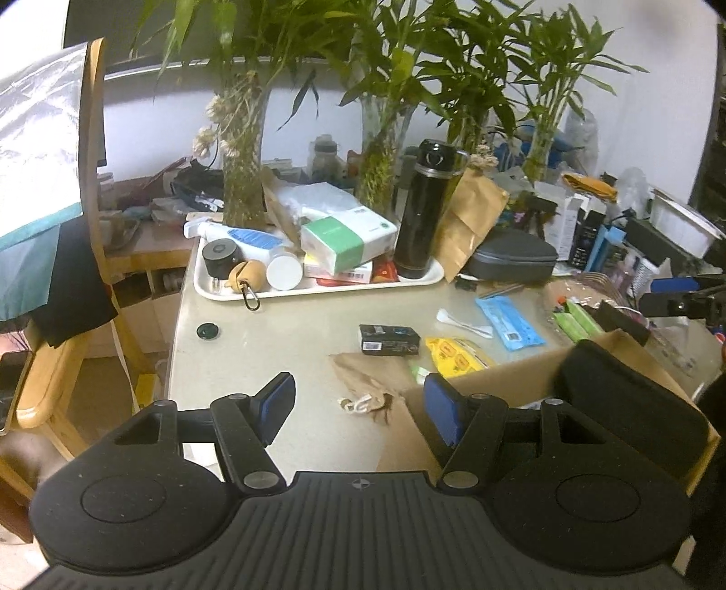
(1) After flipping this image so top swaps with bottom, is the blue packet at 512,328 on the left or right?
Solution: right
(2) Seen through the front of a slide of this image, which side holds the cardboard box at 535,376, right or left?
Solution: right
